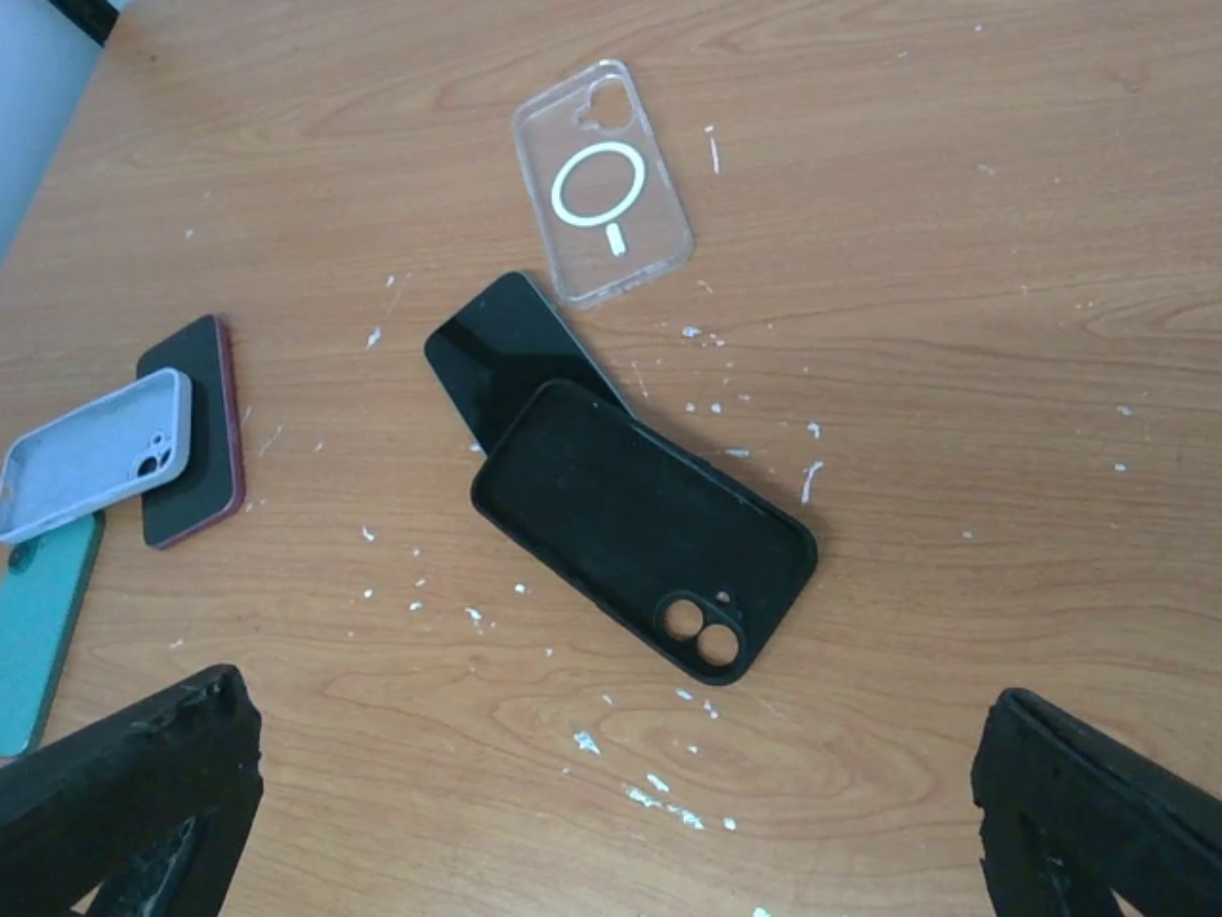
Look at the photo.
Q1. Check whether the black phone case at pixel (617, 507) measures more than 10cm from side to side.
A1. No.

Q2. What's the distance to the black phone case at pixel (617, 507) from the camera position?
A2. ~33.3cm.

